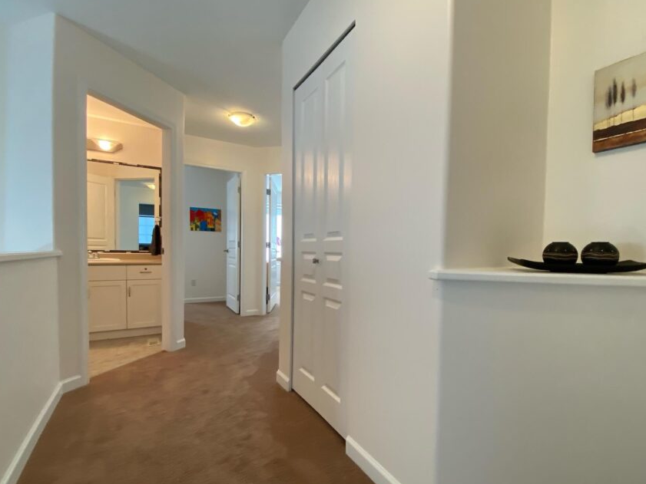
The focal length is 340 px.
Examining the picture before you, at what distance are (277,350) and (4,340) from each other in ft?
7.12

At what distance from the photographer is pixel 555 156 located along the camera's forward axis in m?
1.34

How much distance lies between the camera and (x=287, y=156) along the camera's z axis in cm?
243

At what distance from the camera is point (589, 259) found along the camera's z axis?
103 cm

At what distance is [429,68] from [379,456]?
1.55 metres

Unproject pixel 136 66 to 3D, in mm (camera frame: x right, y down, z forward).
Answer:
(-1537, -1451, 3033)

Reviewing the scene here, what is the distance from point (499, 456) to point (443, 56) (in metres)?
1.35

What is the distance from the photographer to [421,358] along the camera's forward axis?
3.85 feet

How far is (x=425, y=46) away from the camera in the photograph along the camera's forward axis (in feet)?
4.05

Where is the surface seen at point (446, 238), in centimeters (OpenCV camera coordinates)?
(42, -1, 112)

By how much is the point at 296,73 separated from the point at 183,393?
2.33m

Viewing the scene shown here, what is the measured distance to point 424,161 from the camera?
1213 millimetres

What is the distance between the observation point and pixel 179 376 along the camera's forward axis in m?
2.70

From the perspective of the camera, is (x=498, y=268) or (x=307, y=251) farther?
(x=307, y=251)

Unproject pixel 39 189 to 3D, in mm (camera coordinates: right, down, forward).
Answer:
(-1920, -349, 2481)

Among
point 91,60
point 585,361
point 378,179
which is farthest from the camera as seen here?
point 91,60

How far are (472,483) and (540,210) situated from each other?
106 centimetres

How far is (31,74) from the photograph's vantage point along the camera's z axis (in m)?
2.54

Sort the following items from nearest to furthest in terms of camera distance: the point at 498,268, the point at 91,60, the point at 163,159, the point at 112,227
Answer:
the point at 498,268, the point at 91,60, the point at 163,159, the point at 112,227

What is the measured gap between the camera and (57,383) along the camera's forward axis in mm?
2344

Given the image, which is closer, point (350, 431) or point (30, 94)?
point (350, 431)

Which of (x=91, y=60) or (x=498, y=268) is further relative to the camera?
(x=91, y=60)

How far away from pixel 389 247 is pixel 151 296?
342 cm
